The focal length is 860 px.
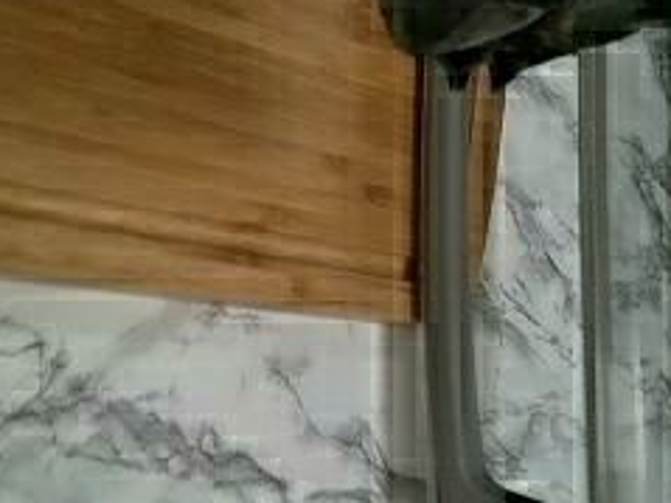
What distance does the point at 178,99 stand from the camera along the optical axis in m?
0.269

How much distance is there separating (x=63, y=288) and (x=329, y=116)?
10.7 centimetres

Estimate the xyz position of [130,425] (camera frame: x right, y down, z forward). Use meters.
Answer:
(-0.063, 0.053, 0.267)

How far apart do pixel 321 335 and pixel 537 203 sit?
0.431 feet

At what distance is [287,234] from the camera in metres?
0.286

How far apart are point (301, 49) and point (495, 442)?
17.5 cm

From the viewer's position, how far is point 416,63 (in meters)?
0.328

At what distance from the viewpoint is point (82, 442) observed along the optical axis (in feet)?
0.845

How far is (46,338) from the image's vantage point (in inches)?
10.04

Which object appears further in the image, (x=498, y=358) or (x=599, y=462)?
(x=498, y=358)

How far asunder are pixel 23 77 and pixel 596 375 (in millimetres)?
193

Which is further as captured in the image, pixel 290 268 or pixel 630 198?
pixel 630 198

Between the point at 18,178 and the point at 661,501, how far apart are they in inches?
12.84

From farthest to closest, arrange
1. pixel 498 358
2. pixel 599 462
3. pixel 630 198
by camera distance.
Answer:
pixel 630 198
pixel 498 358
pixel 599 462

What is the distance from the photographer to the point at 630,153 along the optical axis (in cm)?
42.9

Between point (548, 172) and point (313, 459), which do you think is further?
point (548, 172)

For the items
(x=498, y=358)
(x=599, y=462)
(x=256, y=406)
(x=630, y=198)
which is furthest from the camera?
(x=630, y=198)

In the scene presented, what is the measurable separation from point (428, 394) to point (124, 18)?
15.8 cm

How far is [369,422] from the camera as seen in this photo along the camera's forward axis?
31.9 cm

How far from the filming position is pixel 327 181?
0.297 meters

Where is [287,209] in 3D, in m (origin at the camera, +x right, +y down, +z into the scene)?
(-0.016, -0.014, 0.287)

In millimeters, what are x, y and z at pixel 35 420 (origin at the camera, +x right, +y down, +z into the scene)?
(-86, 48, 250)

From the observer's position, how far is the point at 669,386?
1.399ft
